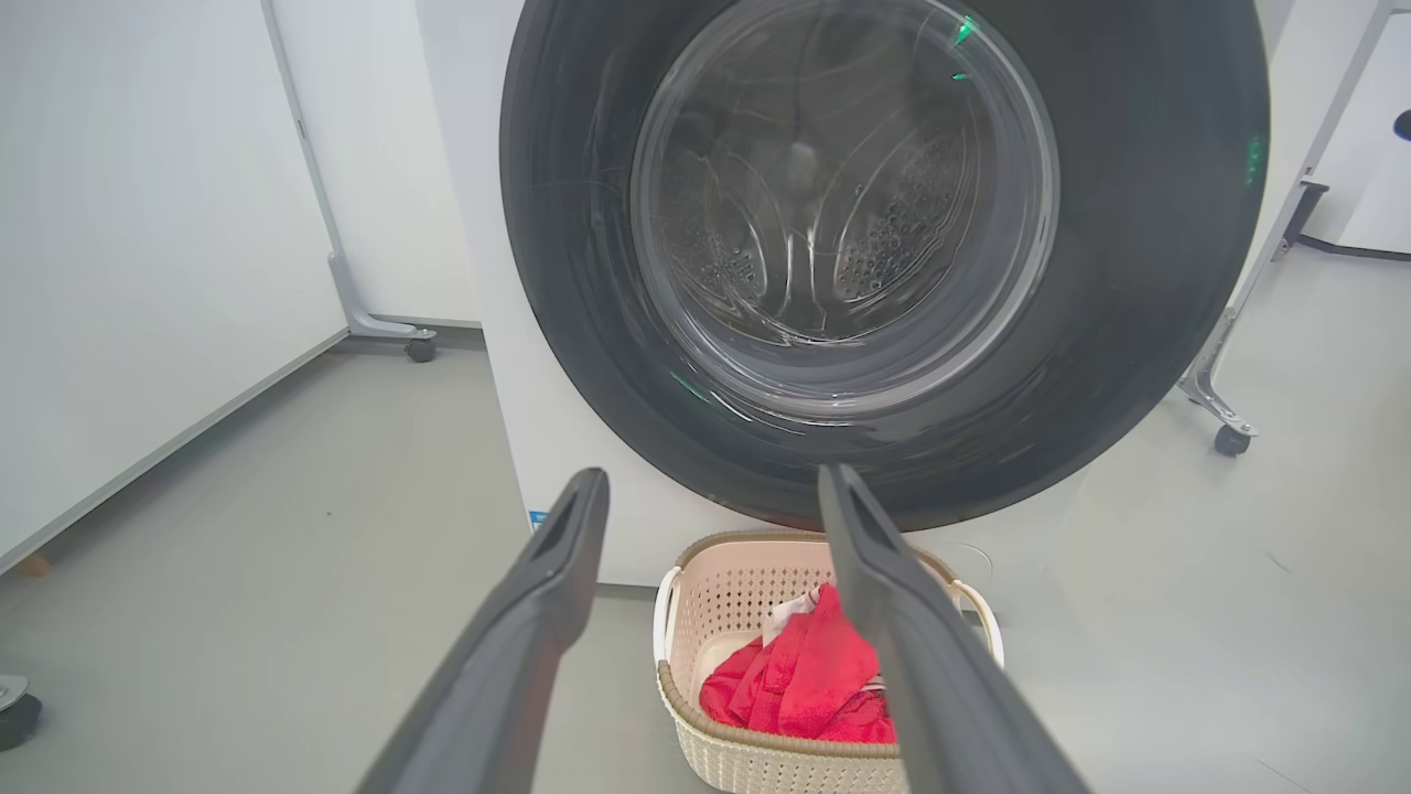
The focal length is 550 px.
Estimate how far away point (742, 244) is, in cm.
44.8
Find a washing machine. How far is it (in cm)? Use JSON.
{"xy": [860, 222], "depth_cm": 42.4}
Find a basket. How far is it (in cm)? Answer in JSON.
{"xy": [742, 571], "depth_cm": 53.3}
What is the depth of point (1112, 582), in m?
0.65
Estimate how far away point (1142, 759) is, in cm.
46.7
